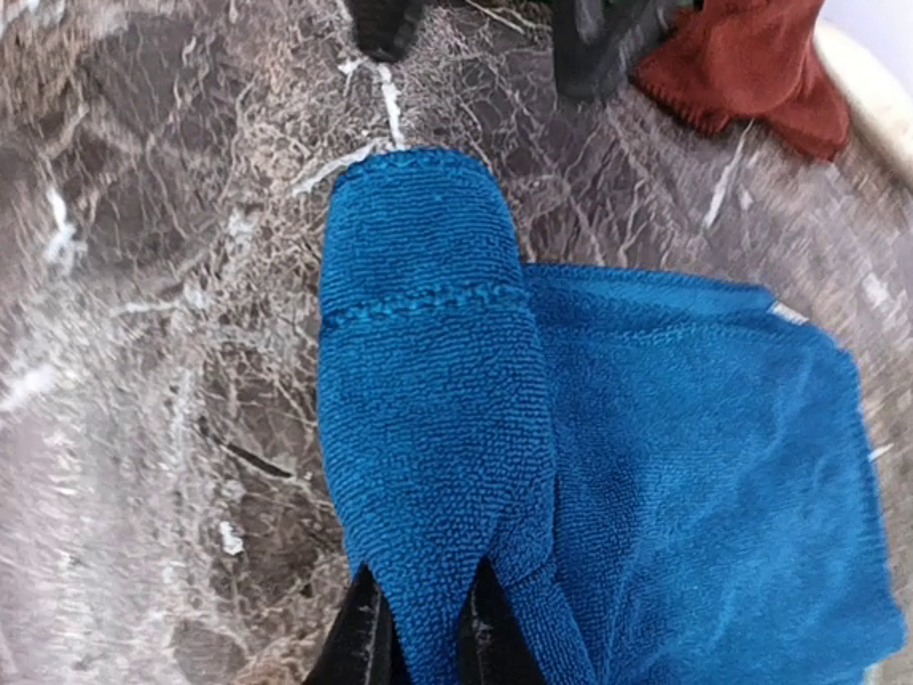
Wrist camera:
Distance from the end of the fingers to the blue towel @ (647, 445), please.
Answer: 82 millimeters
